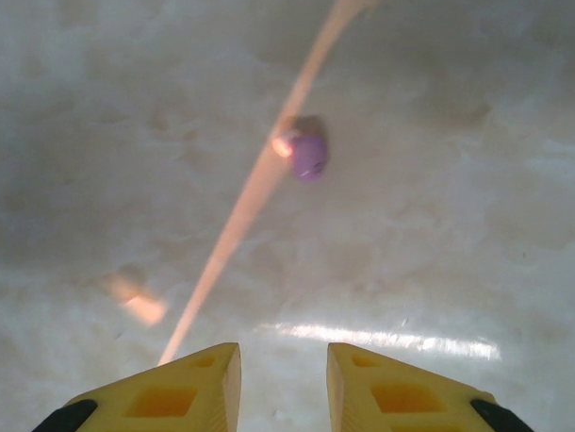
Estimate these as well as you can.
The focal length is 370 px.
| the spot at pixel <442, 138> behind the spot at pixel <220, 353> (depth) | 69 millimeters |
| more distant: the spot at pixel <403, 242> or the spot at pixel <190, 122> | the spot at pixel <190, 122> |
| viewer distance to the spot at pixel <106, 258> | 244 millimeters |
